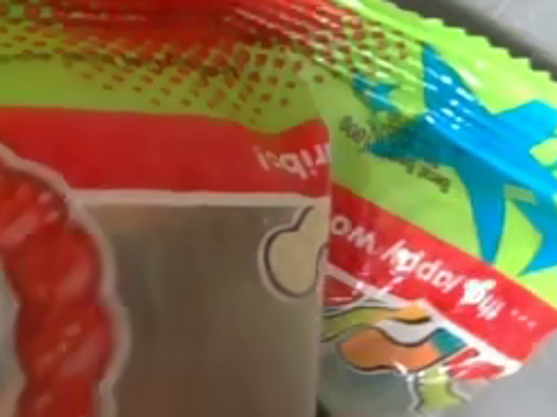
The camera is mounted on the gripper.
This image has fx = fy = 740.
Estimate depth: the green-bordered candy packet @ <91, 23>.
8.6 centimeters

I want the one farther from the camera, pixel <222, 1> or pixel <497, 278>.
Pixel <497, 278>

Depth estimate for pixel <350, 402>, please.
12.8 centimeters

Quick one: pixel <395, 23> or pixel <77, 375>, which is farther out from the camera?
Pixel <395, 23>

